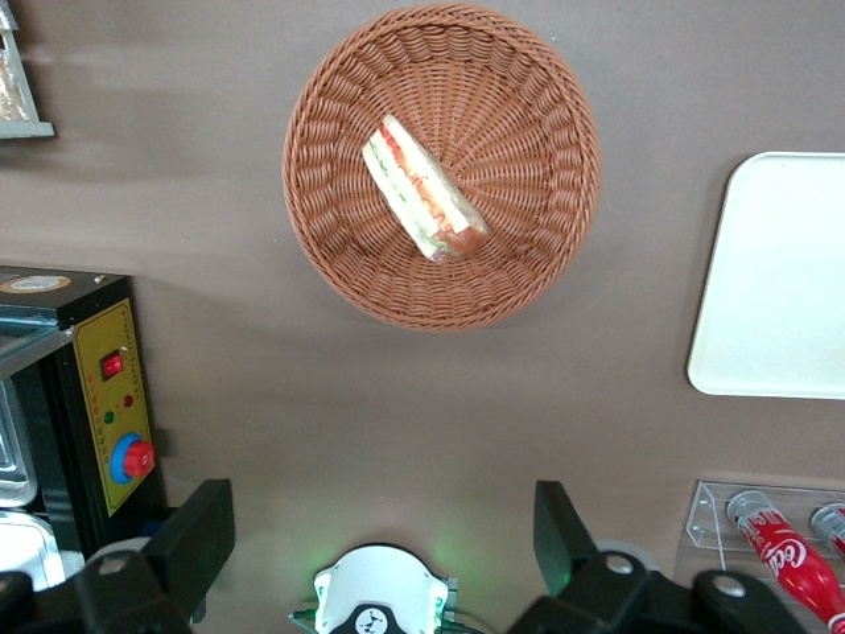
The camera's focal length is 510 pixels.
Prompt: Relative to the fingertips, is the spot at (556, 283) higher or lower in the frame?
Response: Higher.

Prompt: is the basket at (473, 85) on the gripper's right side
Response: Yes.

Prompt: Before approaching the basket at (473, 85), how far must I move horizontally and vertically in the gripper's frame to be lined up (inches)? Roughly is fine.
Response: Right: 2 in / up: 9 in.

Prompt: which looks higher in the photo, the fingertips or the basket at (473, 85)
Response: The basket at (473, 85).

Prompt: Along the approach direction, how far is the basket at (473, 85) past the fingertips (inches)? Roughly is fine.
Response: 14 in.

